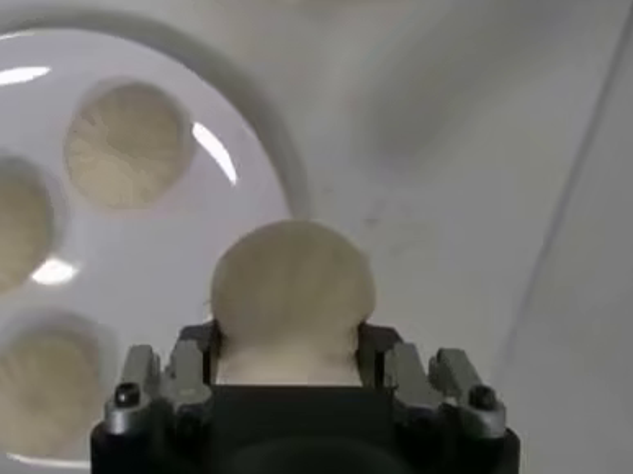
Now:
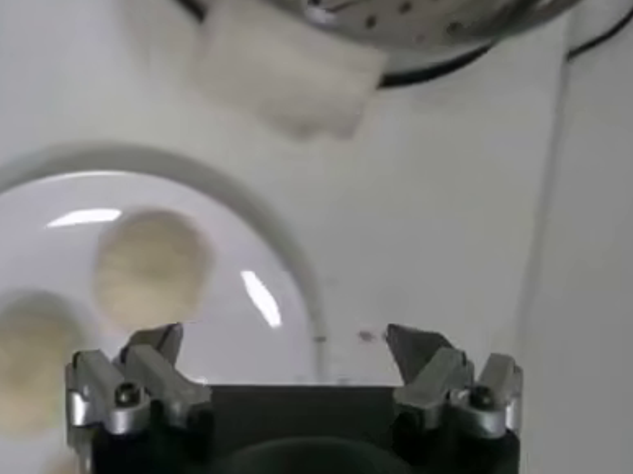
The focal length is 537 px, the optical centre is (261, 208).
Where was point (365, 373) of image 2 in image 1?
hidden
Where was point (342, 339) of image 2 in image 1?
hidden
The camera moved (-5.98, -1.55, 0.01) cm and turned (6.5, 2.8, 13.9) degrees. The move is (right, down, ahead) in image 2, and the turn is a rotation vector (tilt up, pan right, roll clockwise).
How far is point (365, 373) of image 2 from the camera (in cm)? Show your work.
In image 1: hidden, so can't triangulate
Estimated depth ~ 44.1 cm
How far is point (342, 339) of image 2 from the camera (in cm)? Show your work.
In image 1: hidden, so can't triangulate
Estimated depth ~ 43.6 cm
